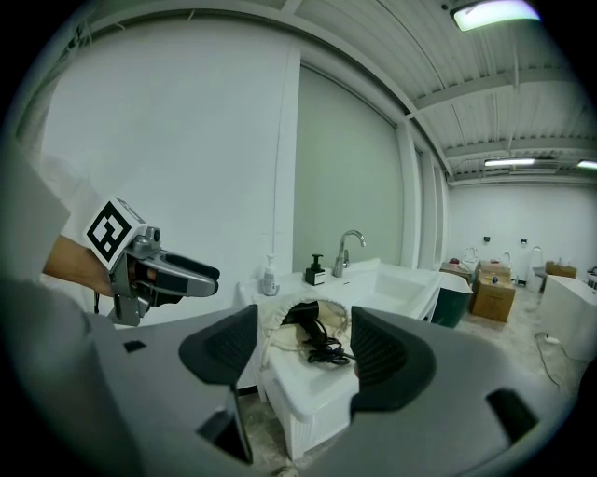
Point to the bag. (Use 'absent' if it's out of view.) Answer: x=280, y=338
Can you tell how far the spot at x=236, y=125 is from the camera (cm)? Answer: 50.4
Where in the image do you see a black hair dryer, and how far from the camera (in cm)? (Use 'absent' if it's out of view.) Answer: x=303, y=317, 35.6 cm
